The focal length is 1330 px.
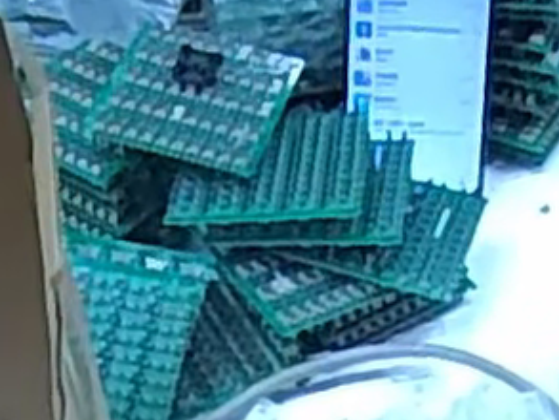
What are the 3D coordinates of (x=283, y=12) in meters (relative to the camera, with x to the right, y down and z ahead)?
(0.002, -0.101, 0.682)

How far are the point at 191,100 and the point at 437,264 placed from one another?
0.140 metres

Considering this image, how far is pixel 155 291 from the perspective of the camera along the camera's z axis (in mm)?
594

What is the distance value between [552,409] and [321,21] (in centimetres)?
24.2

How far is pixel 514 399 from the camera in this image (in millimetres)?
557

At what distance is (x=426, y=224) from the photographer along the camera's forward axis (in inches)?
24.81

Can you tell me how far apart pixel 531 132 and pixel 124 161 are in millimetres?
227

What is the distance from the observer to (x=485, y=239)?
68.1cm

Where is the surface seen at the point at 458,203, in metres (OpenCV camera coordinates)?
(0.087, -0.003, 0.642)

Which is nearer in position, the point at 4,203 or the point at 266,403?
the point at 4,203

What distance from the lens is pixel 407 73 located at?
68.1 centimetres

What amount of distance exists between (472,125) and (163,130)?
16.6 centimetres

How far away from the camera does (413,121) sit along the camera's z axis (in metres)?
0.686

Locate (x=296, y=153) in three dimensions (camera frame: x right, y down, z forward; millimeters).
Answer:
(8, -26, 623)

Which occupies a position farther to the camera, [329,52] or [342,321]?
[329,52]

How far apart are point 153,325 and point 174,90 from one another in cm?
11.8

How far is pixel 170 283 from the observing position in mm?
596

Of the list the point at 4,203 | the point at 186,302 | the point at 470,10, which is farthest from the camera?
the point at 470,10

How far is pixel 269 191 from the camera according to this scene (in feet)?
1.990

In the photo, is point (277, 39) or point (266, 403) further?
point (277, 39)

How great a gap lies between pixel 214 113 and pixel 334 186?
0.069 m

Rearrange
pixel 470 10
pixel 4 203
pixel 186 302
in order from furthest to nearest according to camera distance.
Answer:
pixel 470 10
pixel 186 302
pixel 4 203

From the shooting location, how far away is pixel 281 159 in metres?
0.618
